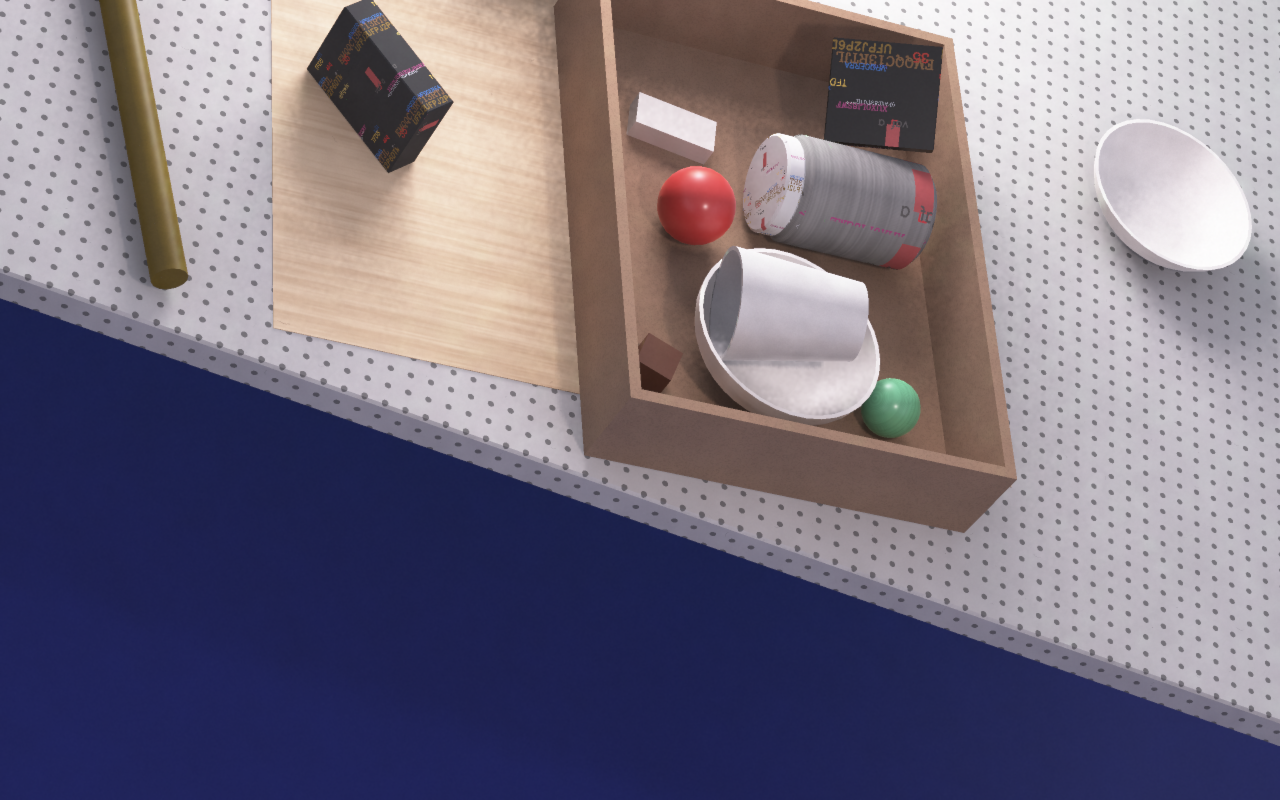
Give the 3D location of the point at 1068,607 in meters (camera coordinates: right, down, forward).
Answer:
(0.307, 0.149, 2.617)

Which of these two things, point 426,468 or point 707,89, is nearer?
point 707,89

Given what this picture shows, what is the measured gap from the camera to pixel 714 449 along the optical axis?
2498 mm

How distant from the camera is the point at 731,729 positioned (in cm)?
321.0

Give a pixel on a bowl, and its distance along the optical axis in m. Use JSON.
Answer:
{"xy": [1170, 197], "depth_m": 2.901}

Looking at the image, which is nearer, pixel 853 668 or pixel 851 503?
pixel 851 503

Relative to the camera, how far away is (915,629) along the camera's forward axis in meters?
3.368

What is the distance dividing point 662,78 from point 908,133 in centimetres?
19.4

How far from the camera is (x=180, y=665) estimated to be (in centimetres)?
299.5

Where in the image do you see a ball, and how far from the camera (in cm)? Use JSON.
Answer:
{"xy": [696, 205], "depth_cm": 259.7}

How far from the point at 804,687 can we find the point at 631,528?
0.211 m

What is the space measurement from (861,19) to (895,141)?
0.418 ft

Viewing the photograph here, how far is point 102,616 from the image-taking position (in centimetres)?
298.7

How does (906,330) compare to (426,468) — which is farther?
(426,468)

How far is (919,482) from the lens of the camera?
8.367ft

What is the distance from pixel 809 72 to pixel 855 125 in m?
0.134

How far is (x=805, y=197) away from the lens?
8.609 feet

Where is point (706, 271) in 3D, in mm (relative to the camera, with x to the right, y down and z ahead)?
(48, -93, 2634)

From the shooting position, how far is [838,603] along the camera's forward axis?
3.344 m
